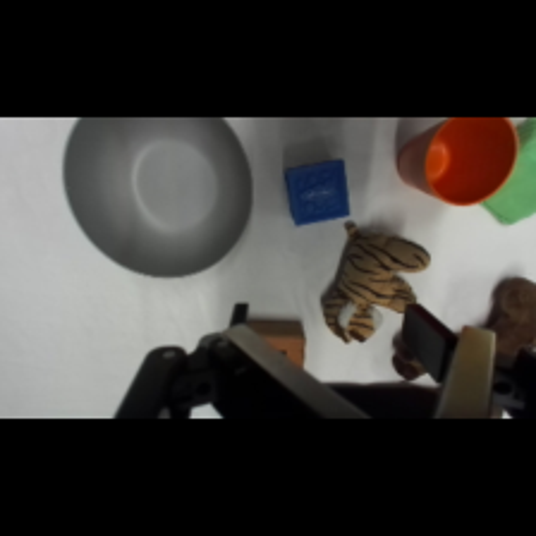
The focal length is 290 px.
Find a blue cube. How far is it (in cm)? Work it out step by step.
Pixel: (319, 192)
Edge pixels: (314, 166), (323, 221)
Apparent size = √((323 - 314)² + (221 - 166)²) = 56 px
True size ≈ 5.4 cm
Depth = focal length · true size / apparent size = 290 · 5.4 / 56 = 28.0 cm
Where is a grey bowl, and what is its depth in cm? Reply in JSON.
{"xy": [159, 197], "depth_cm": 33.5}
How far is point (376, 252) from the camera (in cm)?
30.9
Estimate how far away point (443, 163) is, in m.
0.329
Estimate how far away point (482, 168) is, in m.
0.285
